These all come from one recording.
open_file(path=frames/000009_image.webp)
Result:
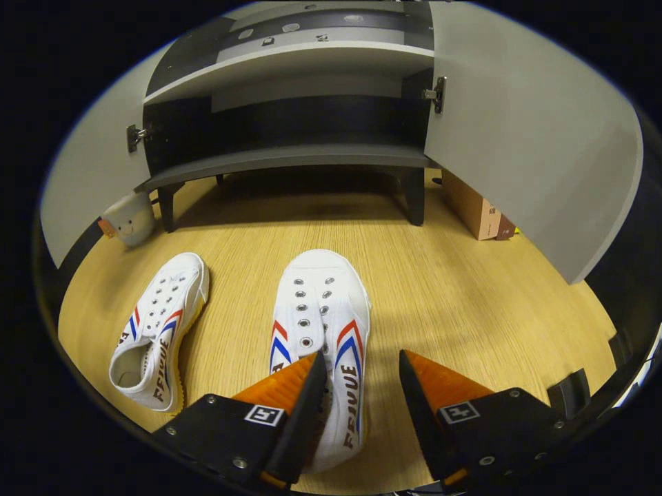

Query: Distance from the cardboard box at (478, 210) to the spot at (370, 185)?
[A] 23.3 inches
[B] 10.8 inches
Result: [B]
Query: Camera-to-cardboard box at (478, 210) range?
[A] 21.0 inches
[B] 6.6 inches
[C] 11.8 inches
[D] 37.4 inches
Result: [C]
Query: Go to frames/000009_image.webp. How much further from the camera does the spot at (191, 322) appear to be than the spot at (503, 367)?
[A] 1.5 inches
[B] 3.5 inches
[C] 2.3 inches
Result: [C]
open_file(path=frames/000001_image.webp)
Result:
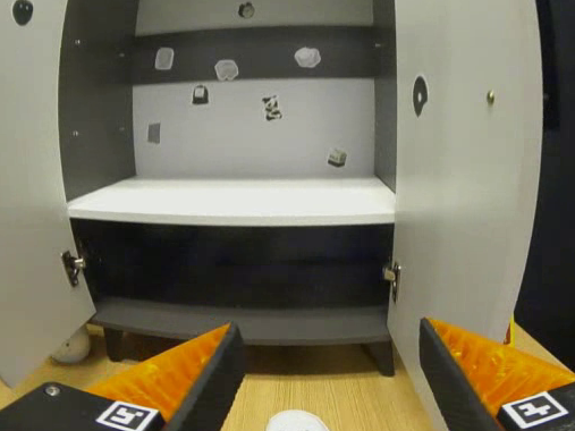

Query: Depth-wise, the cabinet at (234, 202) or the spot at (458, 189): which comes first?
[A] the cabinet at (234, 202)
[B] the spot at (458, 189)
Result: [B]
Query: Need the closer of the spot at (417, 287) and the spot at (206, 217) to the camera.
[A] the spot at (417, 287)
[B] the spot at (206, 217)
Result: [A]
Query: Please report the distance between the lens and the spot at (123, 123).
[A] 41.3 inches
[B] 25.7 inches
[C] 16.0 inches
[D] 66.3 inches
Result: [B]
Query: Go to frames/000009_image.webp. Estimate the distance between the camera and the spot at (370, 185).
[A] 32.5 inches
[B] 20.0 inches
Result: [B]
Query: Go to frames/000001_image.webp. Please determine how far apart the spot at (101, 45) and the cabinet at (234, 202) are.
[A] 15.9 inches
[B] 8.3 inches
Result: [A]
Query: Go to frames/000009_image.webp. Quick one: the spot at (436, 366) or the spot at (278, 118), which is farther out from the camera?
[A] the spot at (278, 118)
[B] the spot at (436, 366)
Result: [A]
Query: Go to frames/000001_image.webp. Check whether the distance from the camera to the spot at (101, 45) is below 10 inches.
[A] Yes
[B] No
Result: [B]
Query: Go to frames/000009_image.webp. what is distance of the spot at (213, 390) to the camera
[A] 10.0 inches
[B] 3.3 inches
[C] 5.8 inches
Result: [C]
